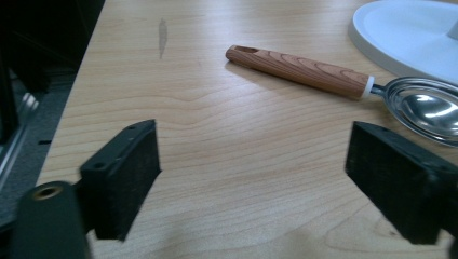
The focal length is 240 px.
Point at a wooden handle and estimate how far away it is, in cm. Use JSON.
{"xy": [336, 79], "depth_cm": 17.7}
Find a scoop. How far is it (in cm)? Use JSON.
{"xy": [420, 99], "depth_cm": 17.1}
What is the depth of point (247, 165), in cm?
14.3
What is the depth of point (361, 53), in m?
0.237
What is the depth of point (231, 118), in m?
0.169
